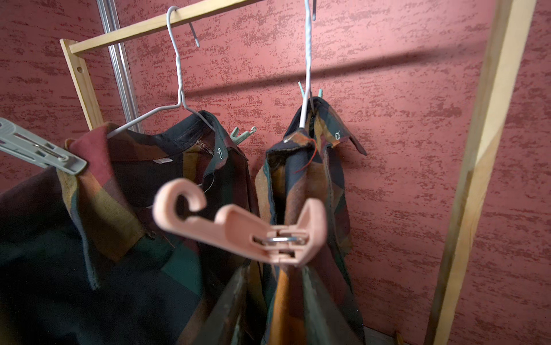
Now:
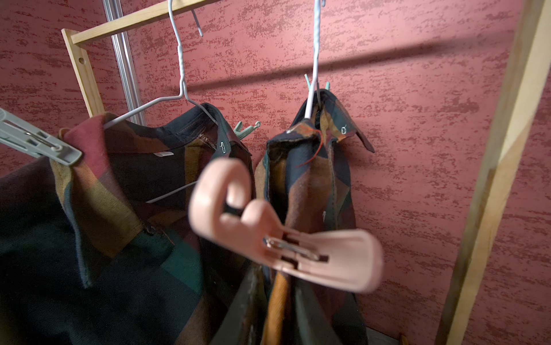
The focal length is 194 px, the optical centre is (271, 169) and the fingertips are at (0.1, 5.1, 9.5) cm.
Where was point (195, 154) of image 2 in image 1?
[193, 160]
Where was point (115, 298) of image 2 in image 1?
[119, 300]
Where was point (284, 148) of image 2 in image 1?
[282, 155]
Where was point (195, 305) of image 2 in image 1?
[195, 306]
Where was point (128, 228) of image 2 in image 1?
[131, 233]
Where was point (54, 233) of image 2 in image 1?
[60, 240]
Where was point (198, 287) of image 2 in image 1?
[197, 289]
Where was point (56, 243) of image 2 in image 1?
[63, 249]
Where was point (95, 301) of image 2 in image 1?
[100, 303]
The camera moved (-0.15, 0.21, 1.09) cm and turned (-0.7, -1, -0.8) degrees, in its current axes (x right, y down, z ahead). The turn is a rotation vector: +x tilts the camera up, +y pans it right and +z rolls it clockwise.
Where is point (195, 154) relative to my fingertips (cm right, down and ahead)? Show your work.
Match in image 1: (193, 160)
Lens distortion: small
Without the rotation = (193, 160) rotated by (0.7, 1, 0.8) degrees = (197, 157)
Disparity in y = 157 - 154 = 3 px, too small to triangulate
Estimated depth ≈ 29.9 cm
Right of the camera ≈ -11.8 cm
Down from the camera ≈ -2.1 cm
Offset = (right, down, depth) - fingertips = (-11.8, -2.1, 29.9) - (0.1, 5.1, 9.5) = (-11.9, -7.2, 20.4) cm
Between the fingers? no
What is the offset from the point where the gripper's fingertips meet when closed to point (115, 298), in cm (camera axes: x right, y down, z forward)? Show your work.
Match in image 1: (119, 300)
Lens distortion: small
Without the rotation = (119, 300) rotated by (0.7, 1, 0.8) degrees = (124, 293)
Disparity in x = 124 - 115 = 9 px, too small to triangulate
Estimated depth ≈ 16.8 cm
Right of the camera ≈ -13.6 cm
Down from the camera ≈ 10.5 cm
Offset = (right, down, depth) - fingertips = (-13.6, 10.5, 16.8) - (0.1, 5.1, 9.5) = (-13.7, 5.4, 7.3) cm
Between the fingers? no
